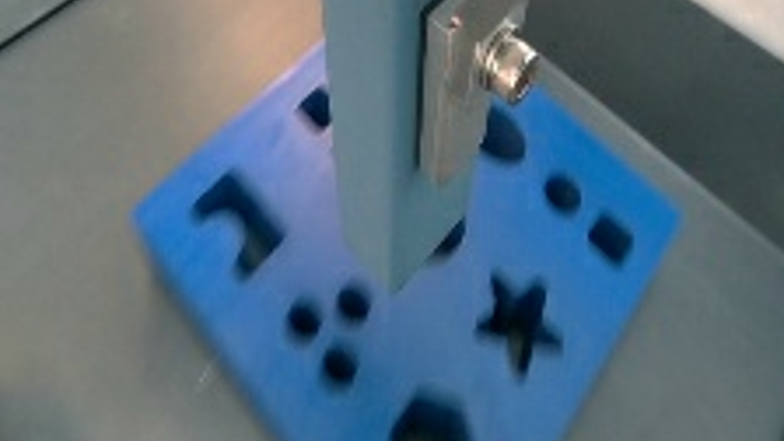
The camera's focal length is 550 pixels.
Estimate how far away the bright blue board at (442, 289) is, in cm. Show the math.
Physical size ≈ 22.7 cm
Edges: (279, 430), (603, 152)
Size in the image = √((603 − 279)² + (430 − 152)²) = 427 px
Depth = focal length × physical size / size in the image = 550 × 22.7 / 427 = 29.2 cm
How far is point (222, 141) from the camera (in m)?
0.329
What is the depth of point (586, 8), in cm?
40.5
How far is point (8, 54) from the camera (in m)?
0.418
